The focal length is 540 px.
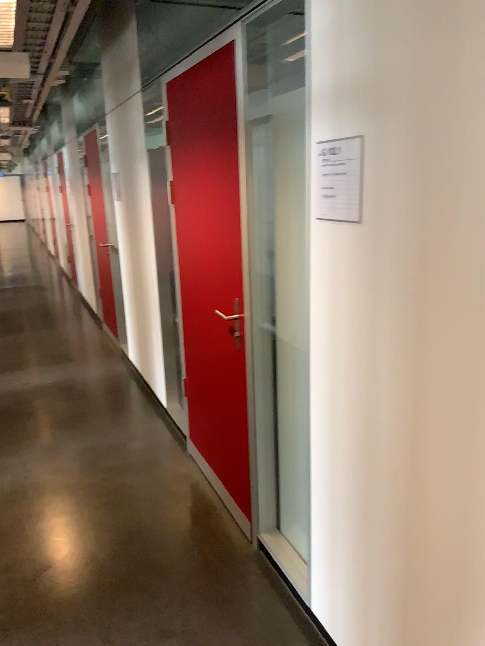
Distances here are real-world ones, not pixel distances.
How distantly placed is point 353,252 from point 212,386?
4.81 ft

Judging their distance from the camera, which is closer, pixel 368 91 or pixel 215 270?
pixel 368 91

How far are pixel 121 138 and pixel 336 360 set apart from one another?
285 centimetres

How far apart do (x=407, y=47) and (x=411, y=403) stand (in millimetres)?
799

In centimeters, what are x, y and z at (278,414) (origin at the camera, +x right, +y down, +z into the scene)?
(15, 40, 222)

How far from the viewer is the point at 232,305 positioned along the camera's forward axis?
232 cm

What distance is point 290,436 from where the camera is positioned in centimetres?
219

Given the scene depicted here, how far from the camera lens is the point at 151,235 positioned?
12.2ft

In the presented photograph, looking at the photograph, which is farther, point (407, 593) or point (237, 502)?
point (237, 502)

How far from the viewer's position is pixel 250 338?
216 centimetres

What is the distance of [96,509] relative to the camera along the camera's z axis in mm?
2730

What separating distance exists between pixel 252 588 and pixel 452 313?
1582 millimetres

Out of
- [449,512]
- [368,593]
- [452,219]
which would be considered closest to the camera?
[452,219]

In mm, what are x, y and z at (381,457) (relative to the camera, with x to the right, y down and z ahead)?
(373, 376, 1437)

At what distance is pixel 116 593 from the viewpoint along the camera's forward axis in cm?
218

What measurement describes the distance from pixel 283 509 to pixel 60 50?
8.64ft

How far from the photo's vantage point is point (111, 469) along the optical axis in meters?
3.11

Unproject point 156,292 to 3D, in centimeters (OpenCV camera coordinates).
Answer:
(-59, -16, 375)

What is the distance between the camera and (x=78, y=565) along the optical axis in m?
2.34

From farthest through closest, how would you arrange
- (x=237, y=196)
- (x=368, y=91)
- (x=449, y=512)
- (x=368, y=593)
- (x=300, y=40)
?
1. (x=237, y=196)
2. (x=300, y=40)
3. (x=368, y=593)
4. (x=368, y=91)
5. (x=449, y=512)

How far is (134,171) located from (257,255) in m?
2.03

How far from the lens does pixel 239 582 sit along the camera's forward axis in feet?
7.25

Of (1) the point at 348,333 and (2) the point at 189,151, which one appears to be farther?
(2) the point at 189,151
